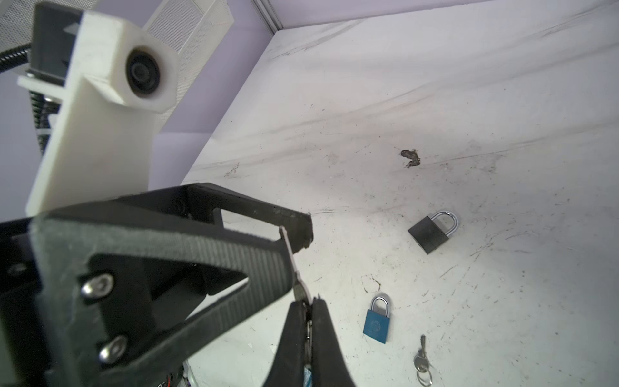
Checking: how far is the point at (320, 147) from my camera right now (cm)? 39.6 centimetres.
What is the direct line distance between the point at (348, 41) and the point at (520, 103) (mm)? 335 millimetres.
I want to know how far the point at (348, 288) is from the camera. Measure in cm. 27.9 centimetres.
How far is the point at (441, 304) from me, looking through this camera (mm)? 228 millimetres.
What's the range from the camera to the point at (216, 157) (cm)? 55.9 centimetres.
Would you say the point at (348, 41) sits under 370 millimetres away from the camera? Nope.
